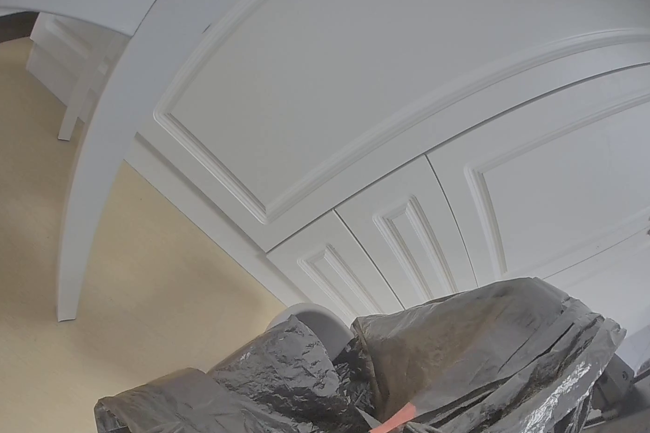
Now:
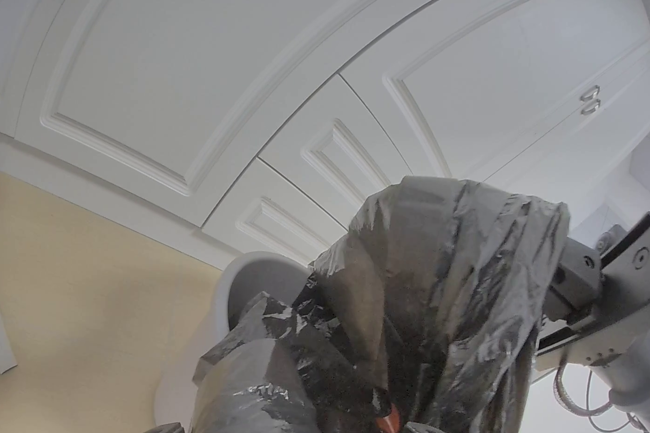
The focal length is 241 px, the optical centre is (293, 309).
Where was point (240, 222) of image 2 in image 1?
[302, 259]
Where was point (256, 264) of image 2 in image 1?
[304, 314]
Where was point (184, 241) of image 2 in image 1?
[248, 260]
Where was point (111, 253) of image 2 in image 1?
[184, 251]
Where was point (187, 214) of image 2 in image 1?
[258, 238]
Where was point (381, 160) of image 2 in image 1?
[444, 241]
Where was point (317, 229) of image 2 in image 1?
[368, 286]
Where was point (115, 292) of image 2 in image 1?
[176, 286]
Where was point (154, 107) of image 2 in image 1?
[257, 141]
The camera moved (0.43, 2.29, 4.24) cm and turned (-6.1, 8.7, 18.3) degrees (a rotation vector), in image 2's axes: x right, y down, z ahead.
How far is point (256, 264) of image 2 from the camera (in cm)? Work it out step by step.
In image 1: (304, 314)
Lens distortion: small
Without the rotation = (304, 314) rotated by (6.1, -8.7, -18.3) degrees = (265, 291)
Parallax in y = 291 − 264 = 27 px
Pixels from centre = 291 − 309 = -18 px
Depth = (focal length × move down − pixels from centre × move ahead) / parallax = (241 × 2.29 − (-18) × 4.24) / 27 = (551.89 − (-76.32)) / 27 = 628.21 / 27 = 23.3 cm
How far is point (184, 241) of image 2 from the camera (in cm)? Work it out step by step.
In image 1: (248, 260)
Lens distortion: too large to triangulate
Estimated depth ≈ 46.8 cm
